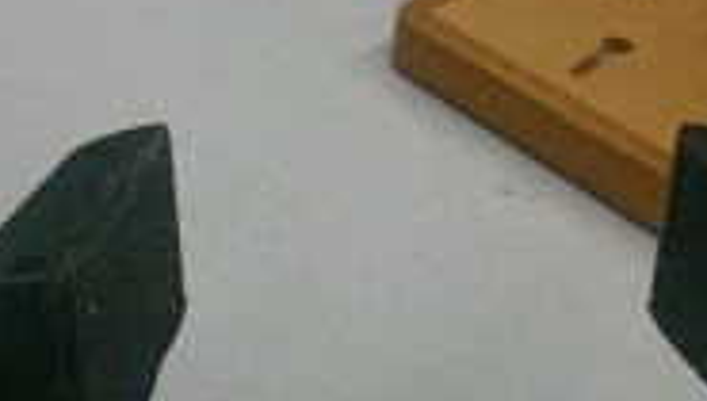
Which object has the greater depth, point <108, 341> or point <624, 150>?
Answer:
point <624, 150>
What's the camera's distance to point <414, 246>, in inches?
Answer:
8.8
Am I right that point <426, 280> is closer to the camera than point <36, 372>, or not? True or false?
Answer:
false
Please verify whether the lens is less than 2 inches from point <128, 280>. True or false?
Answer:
false
